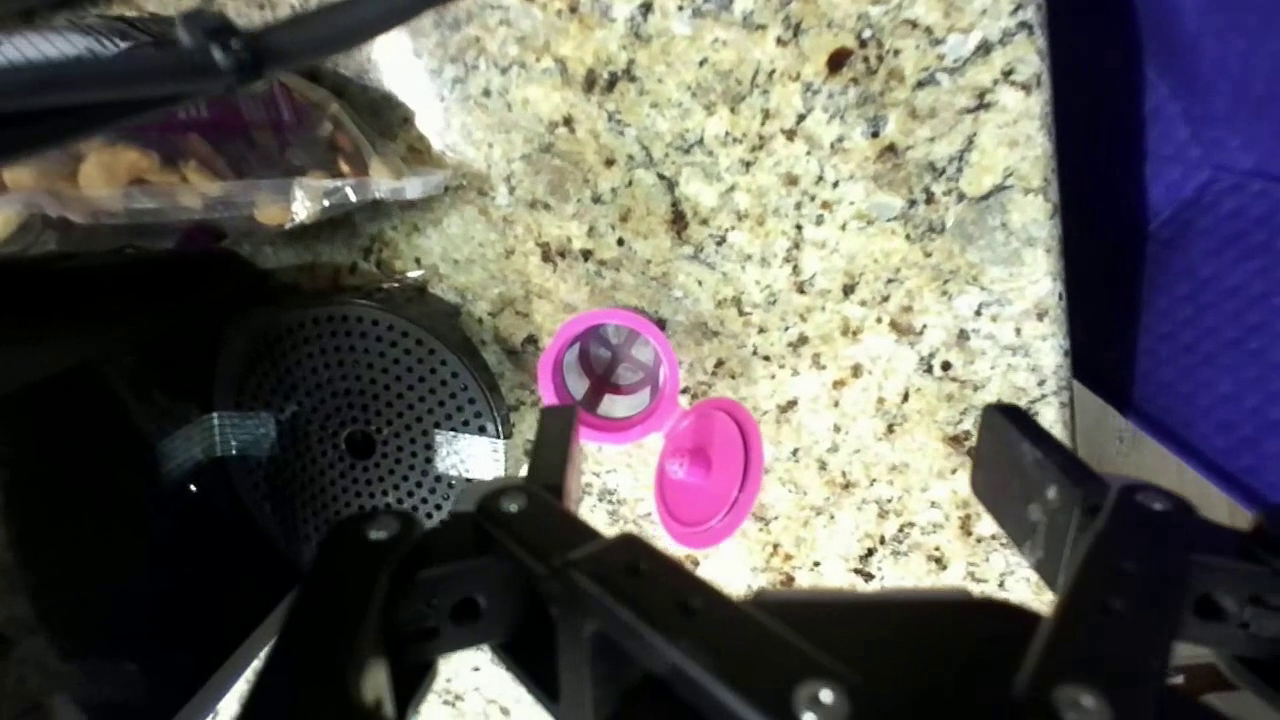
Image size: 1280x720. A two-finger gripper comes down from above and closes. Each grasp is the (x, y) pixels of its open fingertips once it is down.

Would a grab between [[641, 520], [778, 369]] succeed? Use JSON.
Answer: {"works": true}

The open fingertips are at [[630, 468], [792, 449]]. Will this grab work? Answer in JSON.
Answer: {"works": true}

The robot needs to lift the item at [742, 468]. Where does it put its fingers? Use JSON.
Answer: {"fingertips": [[634, 520], [756, 349]]}

